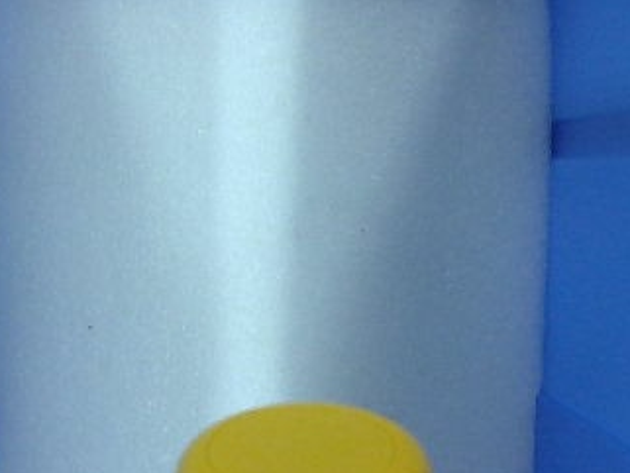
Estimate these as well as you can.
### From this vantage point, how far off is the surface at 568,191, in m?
0.274 meters.

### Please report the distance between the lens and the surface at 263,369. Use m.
0.279 meters.

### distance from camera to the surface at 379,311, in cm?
28.2 centimeters.

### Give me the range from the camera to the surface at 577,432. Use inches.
10.4 inches.

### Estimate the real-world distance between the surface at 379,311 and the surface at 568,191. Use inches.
2.6 inches.

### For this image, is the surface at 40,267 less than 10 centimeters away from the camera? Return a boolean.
False

